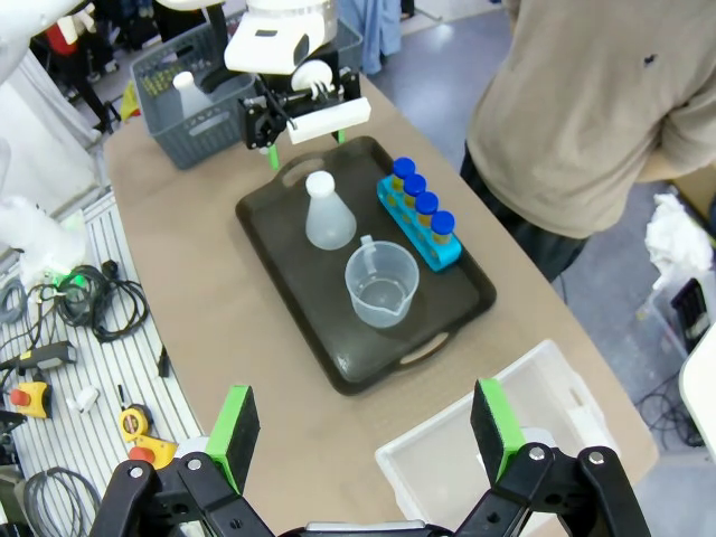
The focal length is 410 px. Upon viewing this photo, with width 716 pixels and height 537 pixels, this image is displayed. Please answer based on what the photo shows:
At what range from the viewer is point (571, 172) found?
579 millimetres

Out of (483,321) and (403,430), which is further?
(483,321)

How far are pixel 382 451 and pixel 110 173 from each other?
796mm

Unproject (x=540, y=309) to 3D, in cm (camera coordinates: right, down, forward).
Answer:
(29.4, 5.3, 61.2)

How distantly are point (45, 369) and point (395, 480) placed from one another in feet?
2.74

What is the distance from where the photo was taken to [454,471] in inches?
20.99

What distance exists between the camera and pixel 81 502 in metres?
0.63

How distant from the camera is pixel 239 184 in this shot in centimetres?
73.4

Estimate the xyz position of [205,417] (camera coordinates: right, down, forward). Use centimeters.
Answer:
(-23.9, 22.0, 57.8)

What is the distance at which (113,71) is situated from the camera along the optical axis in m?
2.23

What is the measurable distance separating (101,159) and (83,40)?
3.101 feet

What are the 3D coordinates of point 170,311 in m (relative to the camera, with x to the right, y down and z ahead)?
(-0.323, 0.060, 0.647)

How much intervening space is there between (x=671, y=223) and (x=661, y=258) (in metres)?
0.22

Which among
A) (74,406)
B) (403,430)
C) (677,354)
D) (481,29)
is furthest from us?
(481,29)

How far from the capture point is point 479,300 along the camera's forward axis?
0.62m

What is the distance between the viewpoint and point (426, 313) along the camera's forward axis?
0.62m

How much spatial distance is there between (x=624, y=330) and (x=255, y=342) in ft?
5.05

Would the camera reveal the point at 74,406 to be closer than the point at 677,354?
Yes

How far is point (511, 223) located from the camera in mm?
800

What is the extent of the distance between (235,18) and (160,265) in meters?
0.59

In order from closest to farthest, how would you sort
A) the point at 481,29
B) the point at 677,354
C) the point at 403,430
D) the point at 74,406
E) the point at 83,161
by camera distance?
the point at 403,430, the point at 74,406, the point at 677,354, the point at 83,161, the point at 481,29

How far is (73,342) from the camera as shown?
30.43 inches

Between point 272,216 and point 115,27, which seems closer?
point 272,216
